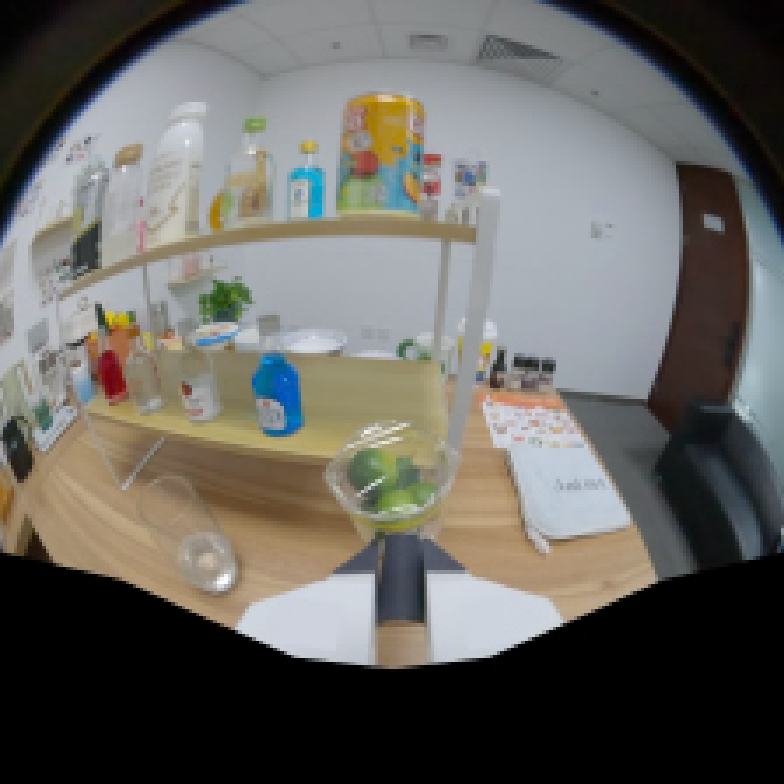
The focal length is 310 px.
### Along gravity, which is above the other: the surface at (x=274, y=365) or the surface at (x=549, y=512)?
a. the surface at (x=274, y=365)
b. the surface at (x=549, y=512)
a. the surface at (x=274, y=365)

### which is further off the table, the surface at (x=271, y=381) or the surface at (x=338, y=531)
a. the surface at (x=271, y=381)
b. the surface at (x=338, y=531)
a. the surface at (x=271, y=381)

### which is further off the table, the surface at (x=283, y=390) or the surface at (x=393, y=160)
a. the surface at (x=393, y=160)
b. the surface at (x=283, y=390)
a. the surface at (x=393, y=160)

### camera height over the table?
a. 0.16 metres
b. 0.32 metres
b. 0.32 metres

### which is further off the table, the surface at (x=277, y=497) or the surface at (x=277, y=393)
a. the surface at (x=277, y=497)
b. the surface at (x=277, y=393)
b. the surface at (x=277, y=393)

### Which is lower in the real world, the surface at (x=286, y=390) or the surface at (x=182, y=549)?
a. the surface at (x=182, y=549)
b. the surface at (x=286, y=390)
a. the surface at (x=182, y=549)

